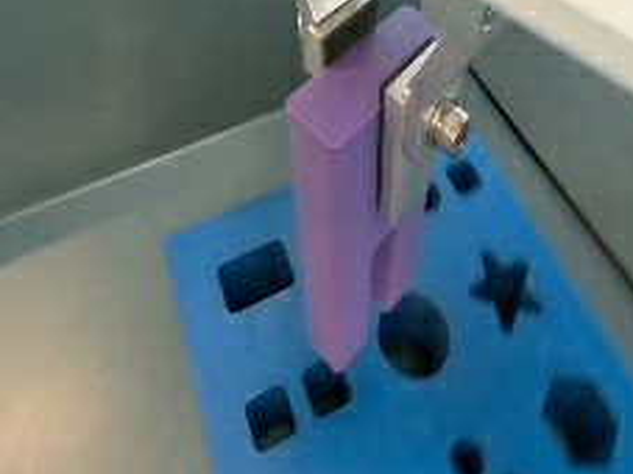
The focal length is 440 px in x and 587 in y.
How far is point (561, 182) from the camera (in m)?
0.37
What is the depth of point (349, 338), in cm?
18.4
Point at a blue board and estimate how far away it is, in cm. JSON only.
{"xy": [486, 439], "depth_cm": 23.0}
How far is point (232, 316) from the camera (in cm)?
25.3
